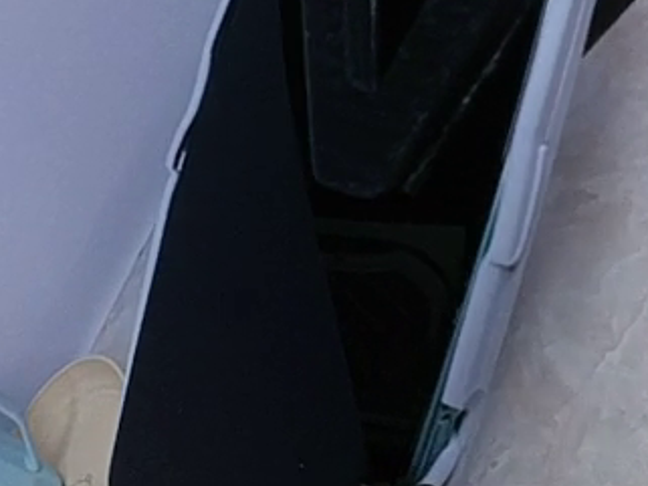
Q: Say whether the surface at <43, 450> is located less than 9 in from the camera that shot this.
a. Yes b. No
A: b
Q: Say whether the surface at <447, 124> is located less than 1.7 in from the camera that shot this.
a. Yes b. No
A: b
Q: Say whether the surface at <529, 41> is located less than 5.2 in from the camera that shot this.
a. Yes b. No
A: a
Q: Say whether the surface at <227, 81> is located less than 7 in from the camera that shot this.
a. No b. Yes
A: b
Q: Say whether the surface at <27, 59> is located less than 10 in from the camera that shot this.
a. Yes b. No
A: b
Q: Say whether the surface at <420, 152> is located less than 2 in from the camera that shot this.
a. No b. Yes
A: a
